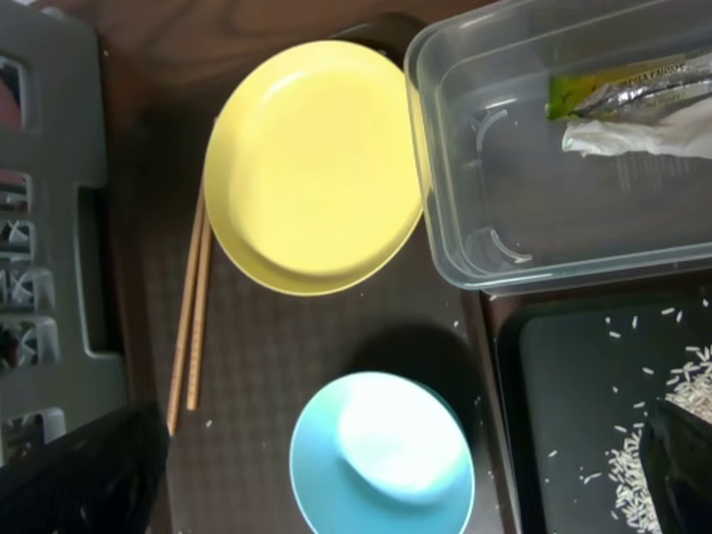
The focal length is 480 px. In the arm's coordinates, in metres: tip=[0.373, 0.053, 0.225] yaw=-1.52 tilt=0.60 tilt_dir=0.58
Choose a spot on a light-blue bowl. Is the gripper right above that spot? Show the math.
Light-blue bowl: pixel (380, 453)
Spot straight below the gripper: (515, 346)
Offset right in the image ≈ -0.093 m
Offset up in the image ≈ -0.077 m
Image right, in the arm's axes = (cos(yaw), sin(yaw)) = (cos(-1.52), sin(-1.52)) = (0.051, -0.999)
Image up, in the arm's axes = (-sin(yaw), cos(yaw)) = (0.999, 0.051)
Move = offset right · image right + offset up · image up = -0.093 · (0.051, -0.999) + (-0.077) · (0.999, 0.051) = (-0.082, 0.089) m
New position = tip + move = (0.373, 0.053) + (-0.082, 0.089) = (0.291, 0.142) m
Distance to move = √((-0.082)² + 0.089²) = 0.121 m
Lined up (within 0.02 m)? 0.121 ≥ 0.02, so no
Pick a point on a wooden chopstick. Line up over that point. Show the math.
Wooden chopstick: pixel (199, 209)
Spot straight below the gripper: (515, 346)
Offset right in the image ≈ -0.255 m
Offset up in the image ≈ 0.104 m
Image right, in the arm's axes = (cos(yaw), sin(yaw)) = (cos(-1.52), sin(-1.52)) = (0.051, -0.999)
Image up, in the arm's axes = (-sin(yaw), cos(yaw)) = (0.999, 0.051)
Move = offset right · image right + offset up · image up = -0.255 · (0.051, -0.999) + 0.104 · (0.999, 0.051) = (0.091, 0.260) m
New position = tip + move = (0.373, 0.053) + (0.091, 0.260) = (0.464, 0.313) m
Distance to move = √(0.091² + 0.260²) = 0.275 m
Already lined up (within 0.02 m)? 0.275 ≥ 0.02, so no
